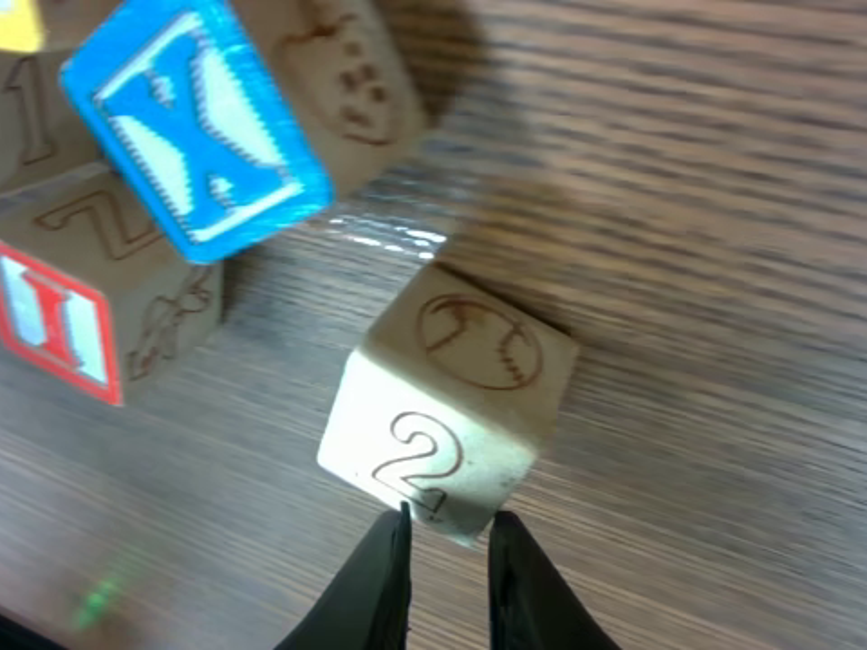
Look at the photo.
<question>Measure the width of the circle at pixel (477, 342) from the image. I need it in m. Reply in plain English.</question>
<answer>The circle at pixel (477, 342) has a width of 0.022 meters.</answer>
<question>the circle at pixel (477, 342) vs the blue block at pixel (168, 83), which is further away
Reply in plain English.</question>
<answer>Measured from the camera, the farther of the circle at pixel (477, 342) and the blue block at pixel (168, 83) is the circle.</answer>
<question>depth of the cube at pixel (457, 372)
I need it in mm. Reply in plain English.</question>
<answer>The range from the camera to the cube at pixel (457, 372) is 90 millimeters.</answer>
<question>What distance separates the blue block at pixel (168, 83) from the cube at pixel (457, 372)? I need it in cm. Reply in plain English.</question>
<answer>The segment joining the blue block at pixel (168, 83) and the cube at pixel (457, 372) has a length of 5.4 centimeters.</answer>
